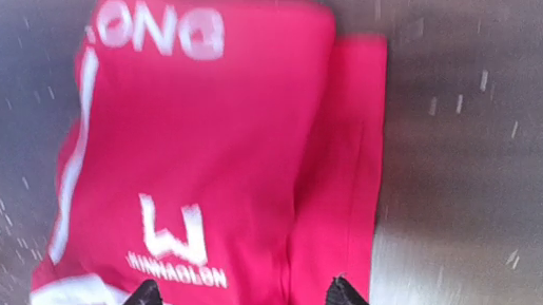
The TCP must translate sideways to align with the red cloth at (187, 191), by 25 millimeters to the left.
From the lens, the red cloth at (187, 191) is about 159 millimeters away.
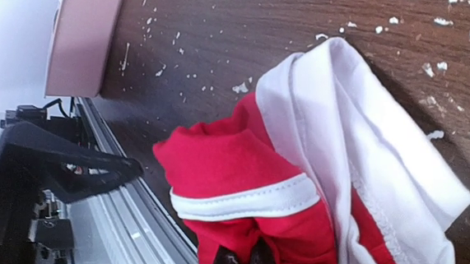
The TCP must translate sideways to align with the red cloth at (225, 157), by 6 millimeters to the left.
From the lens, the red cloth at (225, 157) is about 74 millimeters away.
